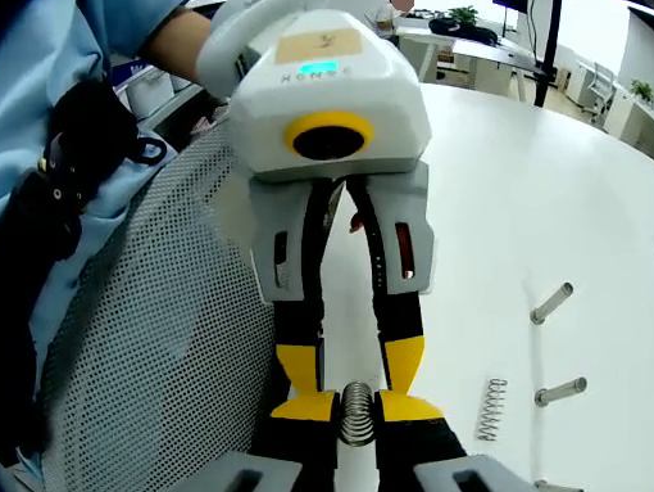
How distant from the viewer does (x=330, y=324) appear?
0.753 ft

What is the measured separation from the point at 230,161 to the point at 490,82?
9.233 feet

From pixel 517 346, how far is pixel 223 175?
299 millimetres

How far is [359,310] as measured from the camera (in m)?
0.234

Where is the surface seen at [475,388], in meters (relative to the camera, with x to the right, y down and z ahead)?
(0.117, 0.115, 0.172)

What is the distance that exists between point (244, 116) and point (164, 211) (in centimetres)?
14.9

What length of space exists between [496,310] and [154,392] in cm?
29.4

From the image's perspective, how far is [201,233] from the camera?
8.00 inches

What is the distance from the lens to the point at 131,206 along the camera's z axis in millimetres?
158

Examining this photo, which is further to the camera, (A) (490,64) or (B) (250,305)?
(A) (490,64)

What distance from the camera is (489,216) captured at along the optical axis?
0.280m

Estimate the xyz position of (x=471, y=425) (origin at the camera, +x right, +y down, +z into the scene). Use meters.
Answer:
(0.109, 0.140, 0.154)

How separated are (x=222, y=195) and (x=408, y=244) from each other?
166mm

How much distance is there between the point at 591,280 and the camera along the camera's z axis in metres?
0.201

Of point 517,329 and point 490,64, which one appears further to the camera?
point 490,64

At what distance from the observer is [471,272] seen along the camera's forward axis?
239 millimetres

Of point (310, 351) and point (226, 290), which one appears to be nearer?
point (310, 351)

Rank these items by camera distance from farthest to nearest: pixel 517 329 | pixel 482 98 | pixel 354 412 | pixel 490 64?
pixel 490 64 > pixel 482 98 > pixel 517 329 > pixel 354 412

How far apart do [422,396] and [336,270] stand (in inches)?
5.56

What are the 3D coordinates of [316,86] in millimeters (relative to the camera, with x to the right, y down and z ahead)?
(-4, -42, 63)

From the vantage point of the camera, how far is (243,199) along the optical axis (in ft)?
0.775

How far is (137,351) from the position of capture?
0.144 m

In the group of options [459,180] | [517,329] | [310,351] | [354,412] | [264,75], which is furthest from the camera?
[459,180]
